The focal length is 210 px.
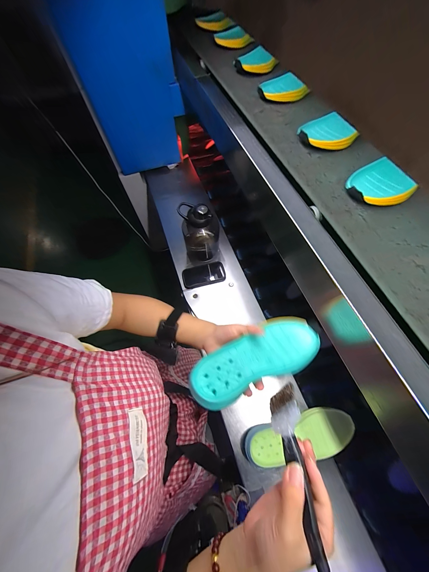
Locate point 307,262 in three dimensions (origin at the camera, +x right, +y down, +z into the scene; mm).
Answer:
(325, -81, 741)

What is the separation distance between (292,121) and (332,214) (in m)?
0.284

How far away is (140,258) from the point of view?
169.8cm

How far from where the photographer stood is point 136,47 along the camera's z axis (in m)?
0.565

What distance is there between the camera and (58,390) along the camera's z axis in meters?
0.196

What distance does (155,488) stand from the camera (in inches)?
9.92

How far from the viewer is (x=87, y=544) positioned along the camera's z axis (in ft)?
0.544

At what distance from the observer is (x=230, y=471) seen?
2.137ft

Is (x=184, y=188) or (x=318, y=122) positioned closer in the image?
(x=318, y=122)

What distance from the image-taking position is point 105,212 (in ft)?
4.827

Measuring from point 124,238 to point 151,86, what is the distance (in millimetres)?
997

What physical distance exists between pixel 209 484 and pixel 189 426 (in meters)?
0.297

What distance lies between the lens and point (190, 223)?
27.03 inches

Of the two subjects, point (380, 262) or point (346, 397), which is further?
point (346, 397)

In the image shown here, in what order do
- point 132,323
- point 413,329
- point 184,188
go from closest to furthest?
point 413,329 < point 132,323 < point 184,188

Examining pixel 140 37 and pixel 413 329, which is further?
pixel 140 37

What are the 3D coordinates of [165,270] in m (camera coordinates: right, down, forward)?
(-0.413, -0.130, 1.777)

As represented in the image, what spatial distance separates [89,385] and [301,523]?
0.242 m

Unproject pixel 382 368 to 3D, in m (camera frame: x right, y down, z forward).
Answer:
(0.471, 0.232, 0.594)

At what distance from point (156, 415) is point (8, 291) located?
22.0 cm

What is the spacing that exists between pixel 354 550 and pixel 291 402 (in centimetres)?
52.1

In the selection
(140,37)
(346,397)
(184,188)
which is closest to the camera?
(140,37)

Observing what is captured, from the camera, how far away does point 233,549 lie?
8.96 inches
